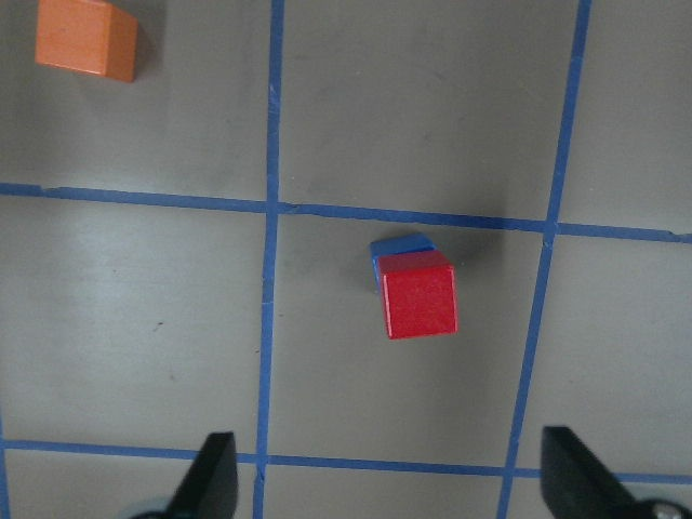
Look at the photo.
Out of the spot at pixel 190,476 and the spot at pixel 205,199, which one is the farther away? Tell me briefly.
It's the spot at pixel 205,199.
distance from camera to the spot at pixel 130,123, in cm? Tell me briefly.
Maybe 40.1 centimeters.
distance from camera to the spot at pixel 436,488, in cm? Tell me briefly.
48.9 centimeters, roughly.
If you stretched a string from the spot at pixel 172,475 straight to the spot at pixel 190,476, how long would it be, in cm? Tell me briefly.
Around 41.0 centimeters.
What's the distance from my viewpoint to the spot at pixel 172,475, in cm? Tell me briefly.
The spot at pixel 172,475 sits about 47.8 centimeters away.
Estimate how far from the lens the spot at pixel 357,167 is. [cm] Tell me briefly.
41.2 centimeters, roughly.
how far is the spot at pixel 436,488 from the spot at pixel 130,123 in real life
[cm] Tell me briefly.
My estimate is 43.0 centimeters.
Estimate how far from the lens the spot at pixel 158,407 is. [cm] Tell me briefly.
46.1 centimeters.
